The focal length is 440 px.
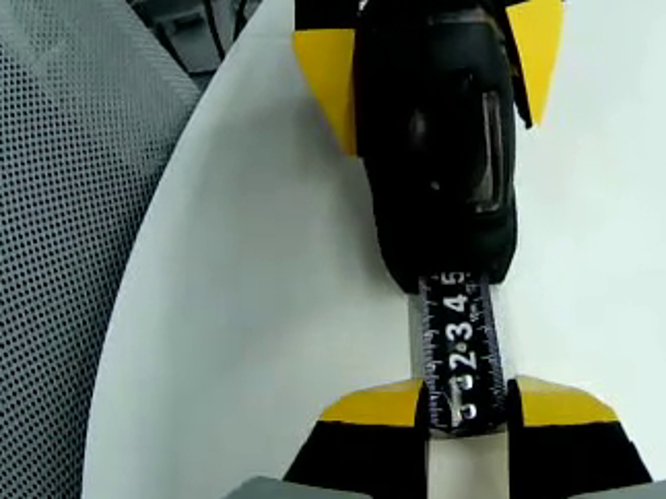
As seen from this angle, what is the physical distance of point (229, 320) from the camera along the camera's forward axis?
0.547 feet

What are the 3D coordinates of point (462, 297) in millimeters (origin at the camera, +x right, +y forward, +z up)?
(40, 133, -16)

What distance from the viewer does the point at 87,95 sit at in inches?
8.00

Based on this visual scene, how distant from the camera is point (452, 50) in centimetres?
9.8

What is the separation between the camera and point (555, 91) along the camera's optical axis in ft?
0.626

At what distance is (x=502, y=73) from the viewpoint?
0.326ft

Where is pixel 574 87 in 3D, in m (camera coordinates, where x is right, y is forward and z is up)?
(0.123, 0.190, 0.083)

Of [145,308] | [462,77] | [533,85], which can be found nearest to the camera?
[462,77]

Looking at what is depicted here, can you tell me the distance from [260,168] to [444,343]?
12.6 centimetres

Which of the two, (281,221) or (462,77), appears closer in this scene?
(462,77)

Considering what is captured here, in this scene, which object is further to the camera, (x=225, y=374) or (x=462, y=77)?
(x=225, y=374)

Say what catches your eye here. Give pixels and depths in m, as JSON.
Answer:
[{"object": "blade", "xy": [458, 328], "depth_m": 0.128}]

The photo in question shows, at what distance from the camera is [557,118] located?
0.180m

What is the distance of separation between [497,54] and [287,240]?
0.112m

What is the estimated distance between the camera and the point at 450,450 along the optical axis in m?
0.120

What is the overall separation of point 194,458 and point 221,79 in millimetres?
225

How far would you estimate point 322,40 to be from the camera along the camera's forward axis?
12.9cm

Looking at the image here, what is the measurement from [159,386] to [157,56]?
0.195m
